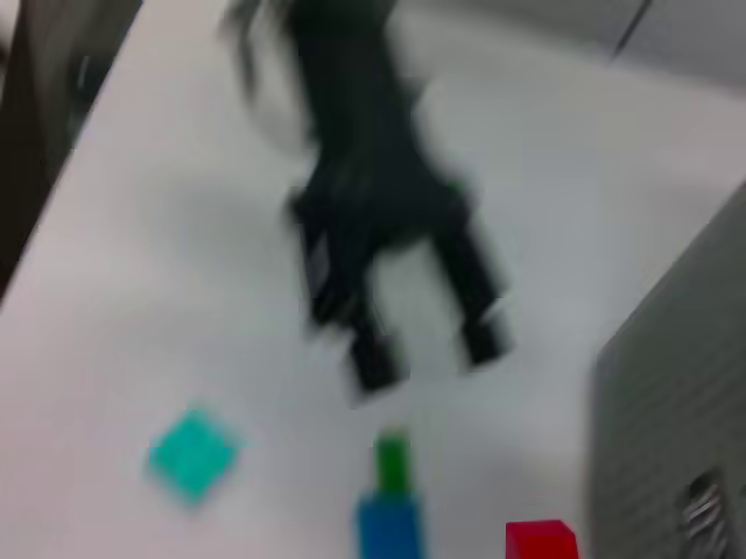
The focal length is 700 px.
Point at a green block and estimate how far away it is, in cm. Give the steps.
Position in the image: (394, 482)
Opposite edges: (378, 464), (409, 463)
Size in pixels = √((409 − 378)² + (464 − 463)²) = 31 px
True size ≈ 1.5 cm
Distance from the camera = focal length × true size / size in pixels = 700 × 1.5 / 31 = 33.9 cm
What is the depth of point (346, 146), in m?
0.270
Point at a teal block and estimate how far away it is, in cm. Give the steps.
Position in the image: (198, 451)
Opposite edges: (168, 483), (221, 426)
Size in pixels = √((221 − 168)² + (483 − 426)²) = 78 px
True size ≈ 3.6 cm
Distance from the camera = focal length × true size / size in pixels = 700 × 3.6 / 78 = 32.3 cm
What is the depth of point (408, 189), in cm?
26.9
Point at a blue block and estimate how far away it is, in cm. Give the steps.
Position in the image: (389, 535)
Opposite edges: (358, 526), (420, 526)
Size in pixels = 420 − 358 = 62 px
True size ≈ 2.8 cm
Distance from the camera = focal length × true size / size in pixels = 700 × 2.8 / 62 = 31.6 cm
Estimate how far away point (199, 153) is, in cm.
42.1
